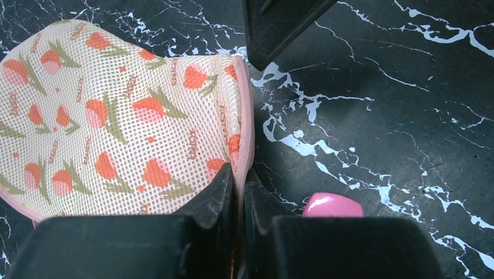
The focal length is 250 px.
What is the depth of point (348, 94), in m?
0.204
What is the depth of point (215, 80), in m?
0.168
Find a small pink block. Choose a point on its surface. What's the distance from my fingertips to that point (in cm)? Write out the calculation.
Where the fingertips would meet: at (239, 173), depth ≈ 14.9 cm
Small pink block: at (328, 204), depth ≈ 17.5 cm
Ahead = object depth - fingertip depth = 17.5 - 14.9 = 2.6 cm
Right of the fingertips ≈ 6.2 cm
Down from the fingertips ≈ 2.5 cm
Total distance = √(ahead² + right² + down²) = √(2.6² + 6.2² + 2.5²) = 7.2 cm
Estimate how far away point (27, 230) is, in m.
0.268
